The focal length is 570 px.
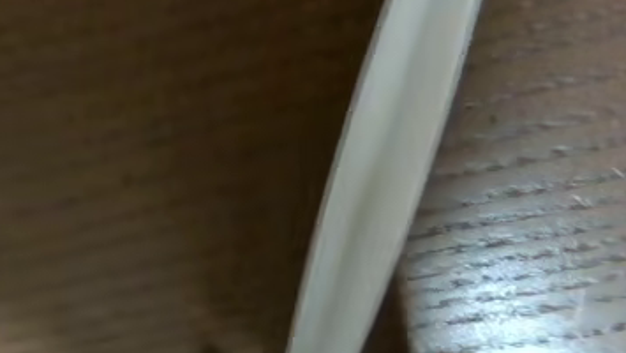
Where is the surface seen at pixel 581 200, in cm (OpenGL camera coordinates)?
(3.7, -0.3, -8.0)

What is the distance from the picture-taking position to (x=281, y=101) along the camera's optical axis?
0.075 m

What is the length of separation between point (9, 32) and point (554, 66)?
0.069 metres

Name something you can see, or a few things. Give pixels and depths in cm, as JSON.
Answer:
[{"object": "white utensil", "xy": [392, 150], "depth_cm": 7.7}]

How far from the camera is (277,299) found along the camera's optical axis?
0.086 meters

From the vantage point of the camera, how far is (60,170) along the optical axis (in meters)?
0.079

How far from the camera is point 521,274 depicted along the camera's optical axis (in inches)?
3.32

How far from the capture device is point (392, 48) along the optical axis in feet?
0.235

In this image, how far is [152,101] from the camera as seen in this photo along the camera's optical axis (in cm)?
7.5

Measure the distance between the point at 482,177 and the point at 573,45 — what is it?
0.020m

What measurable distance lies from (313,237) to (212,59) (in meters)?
0.028

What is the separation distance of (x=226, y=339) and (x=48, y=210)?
3.3 cm

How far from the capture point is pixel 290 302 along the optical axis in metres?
0.086

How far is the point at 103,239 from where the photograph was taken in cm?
8.3

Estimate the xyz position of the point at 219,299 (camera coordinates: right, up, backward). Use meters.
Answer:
(-0.014, -0.019, -0.086)
